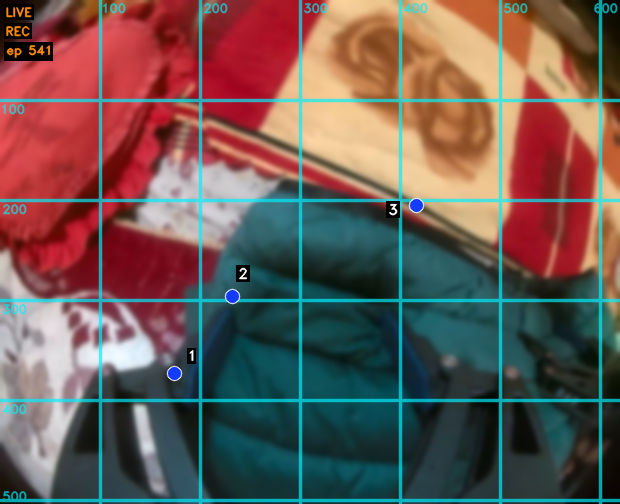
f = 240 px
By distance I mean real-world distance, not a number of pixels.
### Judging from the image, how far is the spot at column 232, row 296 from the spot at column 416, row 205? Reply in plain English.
177 mm

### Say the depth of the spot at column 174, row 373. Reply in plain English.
That's 68 mm.

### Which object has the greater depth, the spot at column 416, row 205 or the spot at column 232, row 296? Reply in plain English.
The spot at column 416, row 205, I'd say.

